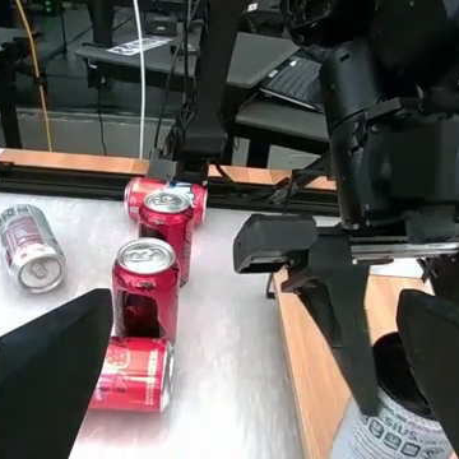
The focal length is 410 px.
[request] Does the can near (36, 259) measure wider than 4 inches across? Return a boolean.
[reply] False
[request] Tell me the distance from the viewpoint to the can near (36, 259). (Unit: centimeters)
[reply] 47.4
